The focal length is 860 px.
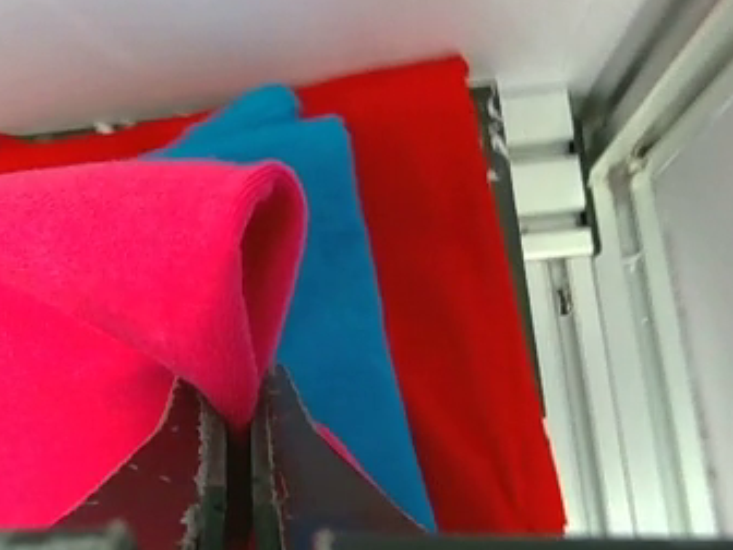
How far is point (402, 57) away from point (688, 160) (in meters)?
0.107

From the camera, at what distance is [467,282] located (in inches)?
11.87

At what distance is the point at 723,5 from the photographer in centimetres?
24.9

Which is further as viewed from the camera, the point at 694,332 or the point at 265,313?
the point at 694,332

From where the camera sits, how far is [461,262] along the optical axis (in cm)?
30.3

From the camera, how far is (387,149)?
1.002 ft

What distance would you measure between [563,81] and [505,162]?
47 mm

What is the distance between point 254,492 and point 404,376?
7.77 inches

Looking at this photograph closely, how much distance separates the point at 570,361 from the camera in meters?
0.342

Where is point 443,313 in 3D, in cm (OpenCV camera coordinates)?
(2.5, 1.3, 29.7)

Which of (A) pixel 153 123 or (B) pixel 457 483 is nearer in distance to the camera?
(B) pixel 457 483

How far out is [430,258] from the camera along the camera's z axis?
0.301m

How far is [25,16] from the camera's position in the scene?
0.252 metres

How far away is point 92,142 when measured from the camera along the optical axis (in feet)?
1.066

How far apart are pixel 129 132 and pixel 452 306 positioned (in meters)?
0.142

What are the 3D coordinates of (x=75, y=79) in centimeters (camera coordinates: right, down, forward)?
(-10.5, -7.1, 29.7)

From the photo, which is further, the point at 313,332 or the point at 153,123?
the point at 153,123
